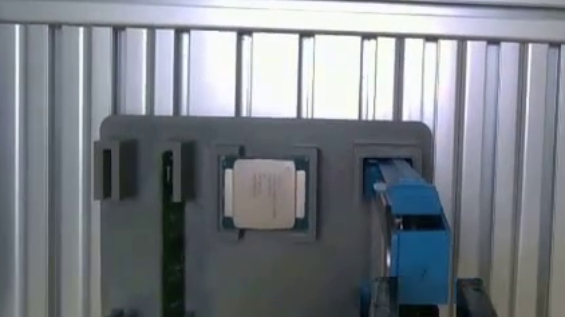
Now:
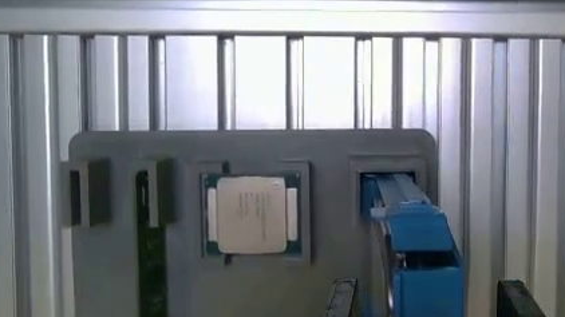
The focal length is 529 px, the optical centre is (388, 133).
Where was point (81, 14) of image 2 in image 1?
[113, 8]
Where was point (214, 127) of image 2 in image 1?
[232, 114]
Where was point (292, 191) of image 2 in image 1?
[301, 174]
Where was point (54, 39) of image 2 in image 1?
[89, 30]
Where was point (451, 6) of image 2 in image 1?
[449, 10]
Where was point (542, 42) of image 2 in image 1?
[531, 46]
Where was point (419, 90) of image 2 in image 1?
[418, 86]
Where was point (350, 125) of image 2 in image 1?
[354, 116]
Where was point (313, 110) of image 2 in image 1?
[322, 101]
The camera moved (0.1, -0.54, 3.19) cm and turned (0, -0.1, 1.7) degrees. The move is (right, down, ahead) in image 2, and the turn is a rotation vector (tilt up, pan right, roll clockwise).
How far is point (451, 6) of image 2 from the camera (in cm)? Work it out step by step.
Same point in image 1: (449, 10)
Lens distortion: small
With the camera's turn undone = (449, 10) rotated by (0, 0.1, -1.7) degrees = (446, 8)
Disparity in x = 446 - 451 = -5 px, too small to triangulate
Depth by eye ~ 30.5 cm
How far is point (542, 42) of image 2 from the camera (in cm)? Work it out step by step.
Same point in image 1: (531, 46)
Lens distortion: small
With the camera's turn undone = (531, 46) rotated by (0, 0.1, -1.7) degrees = (529, 42)
Disparity in x = 529 - 542 = -13 px
Pixels from centre = 529 - 388 = 141 px
Depth = (focal length * move right - pixels from centre * move ahead) / disparity = (529 * 0.1 - 141 * 3.19) / (-13) = (52.9 - 449.79) / (-13) = -396.89 / (-13) = 30.5 cm
